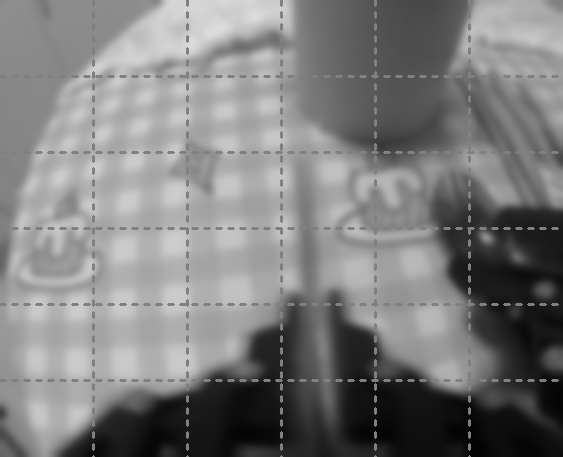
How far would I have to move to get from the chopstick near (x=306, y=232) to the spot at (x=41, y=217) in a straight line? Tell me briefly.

It's about 138 millimeters.

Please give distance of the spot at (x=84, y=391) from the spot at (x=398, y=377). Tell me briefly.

It comes to 119 millimeters.

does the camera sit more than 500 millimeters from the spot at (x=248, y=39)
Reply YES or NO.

NO

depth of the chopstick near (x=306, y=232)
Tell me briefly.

Maybe 143 millimeters.

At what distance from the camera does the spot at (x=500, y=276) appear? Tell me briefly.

Roughly 101 millimeters from the viewpoint.

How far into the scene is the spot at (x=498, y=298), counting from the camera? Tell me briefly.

I'd estimate 95 millimeters.

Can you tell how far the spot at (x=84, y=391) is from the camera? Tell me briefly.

Looks like 114 millimeters.

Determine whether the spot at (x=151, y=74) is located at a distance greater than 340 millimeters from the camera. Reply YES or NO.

NO

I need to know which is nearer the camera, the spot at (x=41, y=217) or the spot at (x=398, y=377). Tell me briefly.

Should be the spot at (x=398, y=377).

